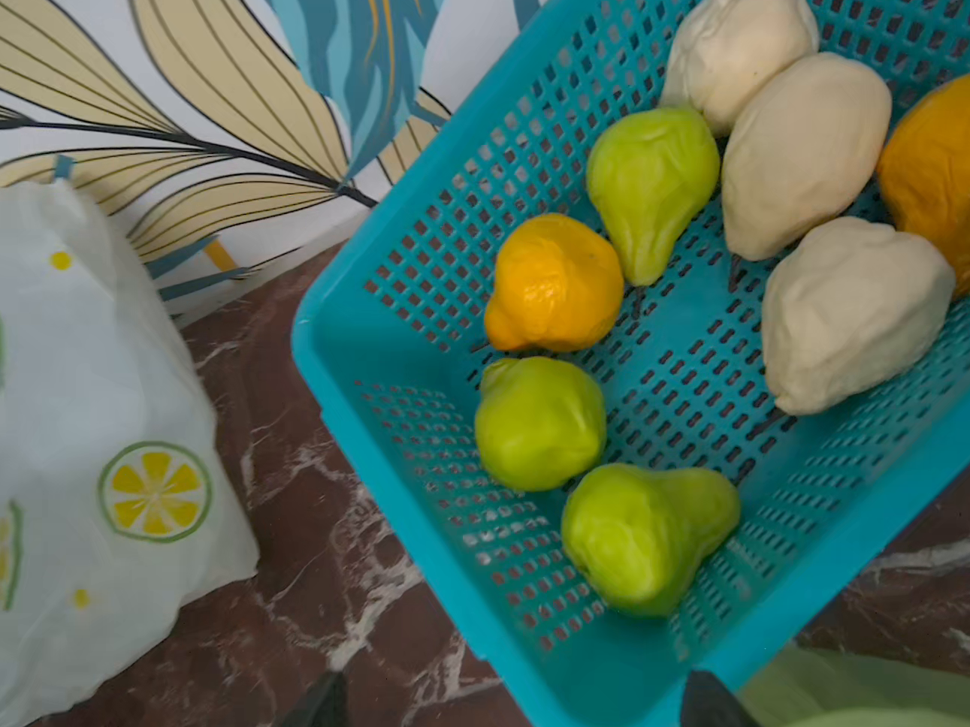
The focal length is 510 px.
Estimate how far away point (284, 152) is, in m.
0.401
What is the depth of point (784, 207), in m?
0.250
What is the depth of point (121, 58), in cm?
32.1
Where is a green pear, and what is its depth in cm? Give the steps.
Location: (645, 523)
Edges: (595, 588), (684, 468)
Size in the image = √((684 − 595)² + (588 − 468)²) = 149 px
Actual size ≈ 7.1 cm
Distance = focal length × actual size ÷ size in the image = 510 × 7.1 ÷ 149 = 24.3 cm
